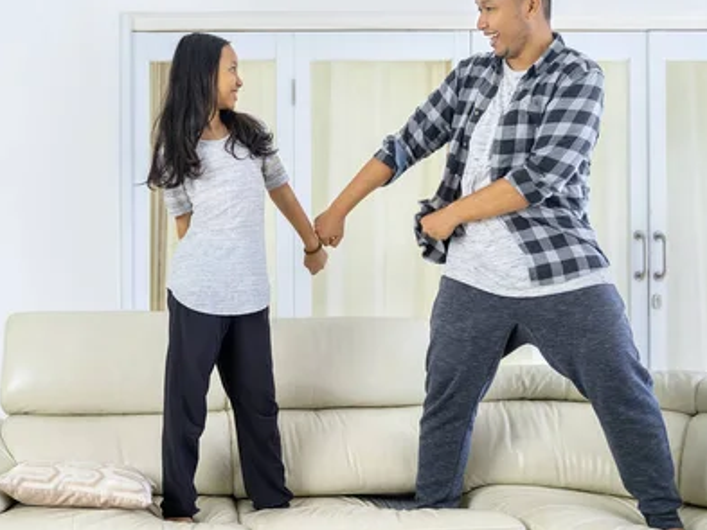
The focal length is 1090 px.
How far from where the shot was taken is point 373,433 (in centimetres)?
289

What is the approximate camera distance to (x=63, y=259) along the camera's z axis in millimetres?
4232

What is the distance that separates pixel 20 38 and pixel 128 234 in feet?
2.85

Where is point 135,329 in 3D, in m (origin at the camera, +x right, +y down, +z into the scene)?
(-0.59, 0.18, 2.93)

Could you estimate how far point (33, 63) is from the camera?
13.9 feet

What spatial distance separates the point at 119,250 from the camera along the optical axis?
4236 mm

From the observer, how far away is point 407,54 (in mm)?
4395

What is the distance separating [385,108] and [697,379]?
6.58 ft

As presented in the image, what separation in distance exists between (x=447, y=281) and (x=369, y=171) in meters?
0.38

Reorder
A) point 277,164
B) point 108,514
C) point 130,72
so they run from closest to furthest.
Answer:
point 108,514 → point 277,164 → point 130,72

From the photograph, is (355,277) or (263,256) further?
(355,277)

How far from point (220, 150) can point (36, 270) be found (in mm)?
1829

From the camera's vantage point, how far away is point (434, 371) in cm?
257

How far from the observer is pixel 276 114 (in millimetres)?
4382

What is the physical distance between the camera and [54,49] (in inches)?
167

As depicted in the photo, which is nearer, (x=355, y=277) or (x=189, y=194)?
(x=189, y=194)

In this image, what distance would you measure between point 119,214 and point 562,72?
223cm

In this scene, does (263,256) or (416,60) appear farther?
(416,60)

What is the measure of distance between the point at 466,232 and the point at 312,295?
74.0 inches

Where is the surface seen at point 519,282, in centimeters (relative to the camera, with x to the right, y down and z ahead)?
(37, 4, 246)

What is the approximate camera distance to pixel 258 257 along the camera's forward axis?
266 cm

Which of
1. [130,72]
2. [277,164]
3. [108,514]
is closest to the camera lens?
[108,514]

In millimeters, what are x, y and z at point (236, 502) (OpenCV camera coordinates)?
(-304, 618, 2820)
